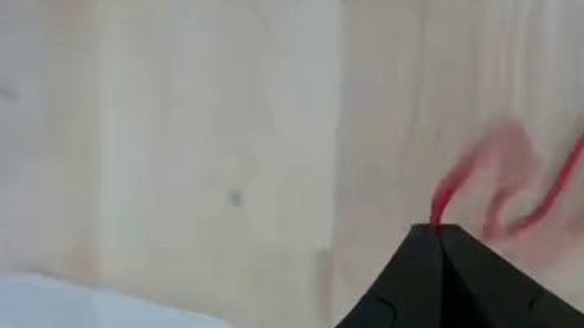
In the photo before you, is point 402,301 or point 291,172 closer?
point 402,301

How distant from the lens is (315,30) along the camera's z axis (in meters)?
0.193

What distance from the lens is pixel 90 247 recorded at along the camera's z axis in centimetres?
23.0

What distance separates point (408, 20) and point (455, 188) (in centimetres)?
6.2

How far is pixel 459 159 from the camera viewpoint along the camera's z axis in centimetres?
18.2

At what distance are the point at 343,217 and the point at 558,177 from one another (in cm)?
7.9

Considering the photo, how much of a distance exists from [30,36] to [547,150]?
0.204 metres

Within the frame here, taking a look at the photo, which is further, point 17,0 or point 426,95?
point 17,0

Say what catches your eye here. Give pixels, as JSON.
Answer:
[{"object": "red rubber band", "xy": [573, 160]}]

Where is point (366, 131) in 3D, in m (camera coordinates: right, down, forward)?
(0.027, -0.012, 0.191)

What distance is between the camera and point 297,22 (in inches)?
7.65

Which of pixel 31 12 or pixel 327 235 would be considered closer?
pixel 327 235

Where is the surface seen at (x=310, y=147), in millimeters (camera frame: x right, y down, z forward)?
(8, -6, 198)

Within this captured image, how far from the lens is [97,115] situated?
223 millimetres

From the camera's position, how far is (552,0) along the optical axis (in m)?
0.167

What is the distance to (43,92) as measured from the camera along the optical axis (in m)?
0.228

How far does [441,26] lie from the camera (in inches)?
7.05

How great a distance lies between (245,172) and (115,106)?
0.058 m
